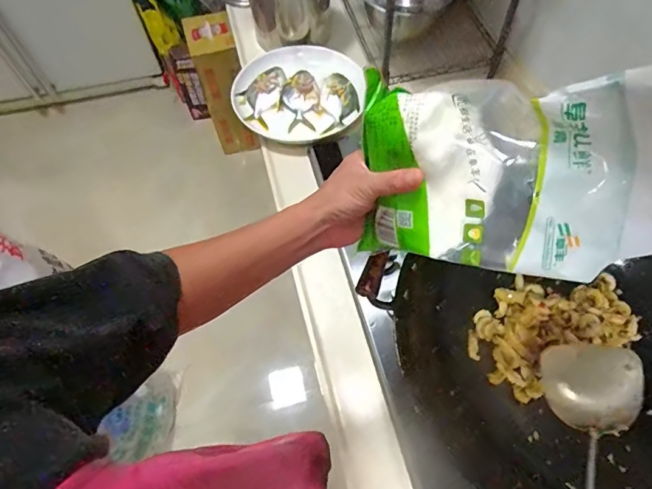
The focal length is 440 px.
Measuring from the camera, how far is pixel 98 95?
7.192 ft

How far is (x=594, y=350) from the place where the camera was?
0.484 metres

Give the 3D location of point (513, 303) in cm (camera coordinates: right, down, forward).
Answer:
(27.7, 8.7, 63.1)

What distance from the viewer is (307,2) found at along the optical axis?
951 millimetres

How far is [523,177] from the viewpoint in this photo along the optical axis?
386mm

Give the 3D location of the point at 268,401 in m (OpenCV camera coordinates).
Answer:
(-0.202, 0.555, 1.548)

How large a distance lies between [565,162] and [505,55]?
2.325ft

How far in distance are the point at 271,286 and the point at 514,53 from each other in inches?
38.21

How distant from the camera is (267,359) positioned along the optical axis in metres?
1.533

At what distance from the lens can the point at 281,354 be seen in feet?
5.053

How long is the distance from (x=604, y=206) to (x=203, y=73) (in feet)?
5.407

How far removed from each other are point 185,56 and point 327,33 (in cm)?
88.6

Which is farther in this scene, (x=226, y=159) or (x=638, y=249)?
(x=226, y=159)

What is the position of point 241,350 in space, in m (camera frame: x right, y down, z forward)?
(-0.290, 0.364, 1.510)

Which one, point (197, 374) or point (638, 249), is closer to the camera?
point (638, 249)

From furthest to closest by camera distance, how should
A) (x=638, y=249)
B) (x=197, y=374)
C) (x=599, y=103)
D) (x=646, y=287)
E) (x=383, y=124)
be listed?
(x=197, y=374) > (x=646, y=287) > (x=383, y=124) > (x=638, y=249) > (x=599, y=103)

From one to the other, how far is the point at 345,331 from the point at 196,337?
0.776 meters

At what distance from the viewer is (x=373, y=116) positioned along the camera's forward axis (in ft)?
1.342

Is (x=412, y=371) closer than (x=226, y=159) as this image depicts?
Yes

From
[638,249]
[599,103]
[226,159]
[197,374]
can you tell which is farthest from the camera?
[226,159]

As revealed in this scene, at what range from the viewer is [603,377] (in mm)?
460

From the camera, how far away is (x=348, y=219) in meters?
0.439

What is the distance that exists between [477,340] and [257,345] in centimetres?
103.8
